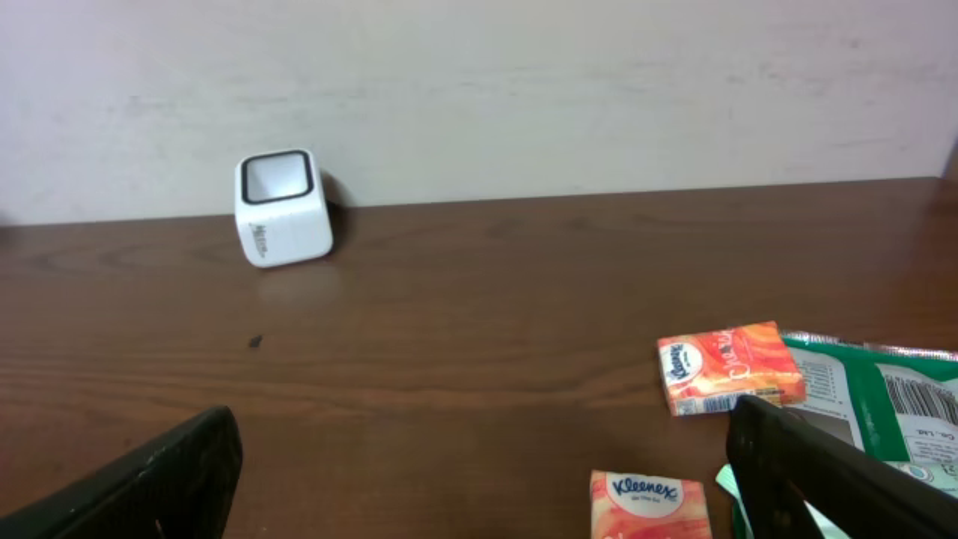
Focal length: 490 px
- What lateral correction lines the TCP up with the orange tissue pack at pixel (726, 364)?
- 5.9 inches to the right, roughly.
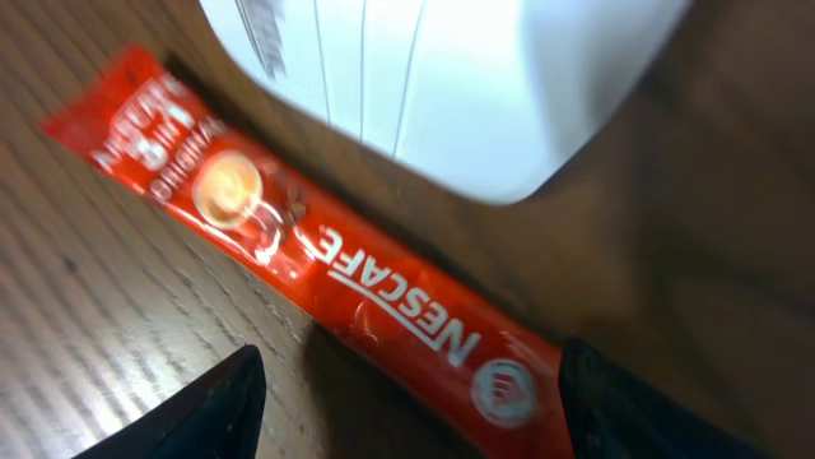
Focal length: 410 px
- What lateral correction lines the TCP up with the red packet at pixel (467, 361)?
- 0.6 inches to the right, roughly.
